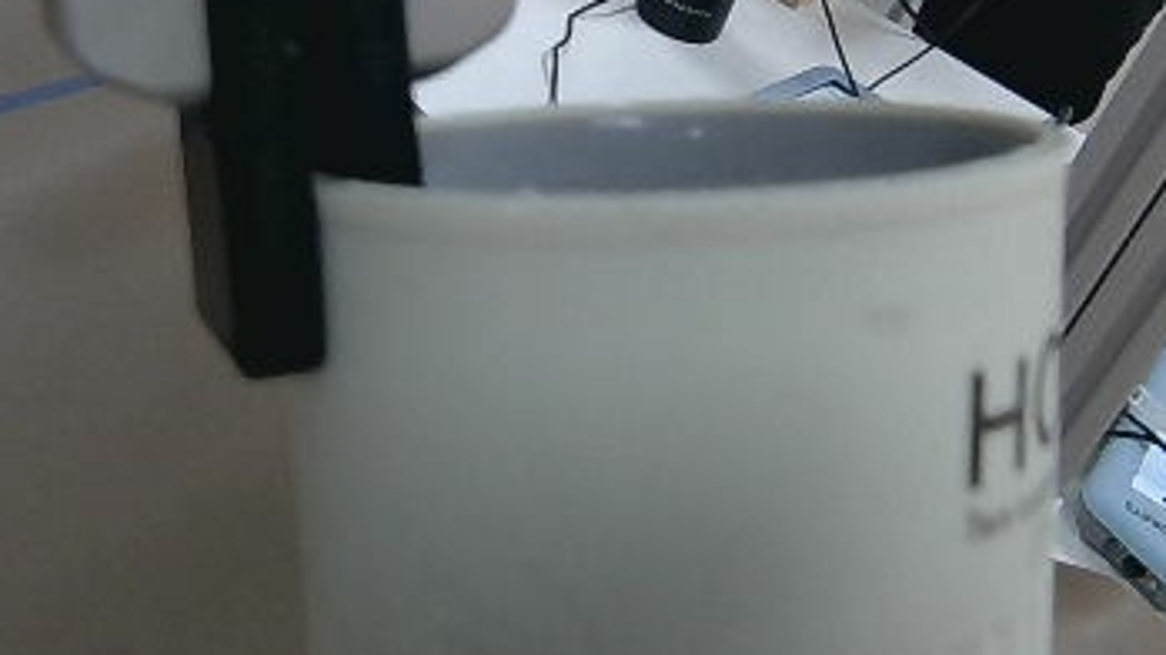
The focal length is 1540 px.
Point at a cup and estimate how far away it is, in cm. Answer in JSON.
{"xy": [676, 422], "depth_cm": 14.7}
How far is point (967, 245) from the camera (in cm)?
15.4
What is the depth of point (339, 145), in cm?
16.0
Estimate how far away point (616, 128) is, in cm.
22.9
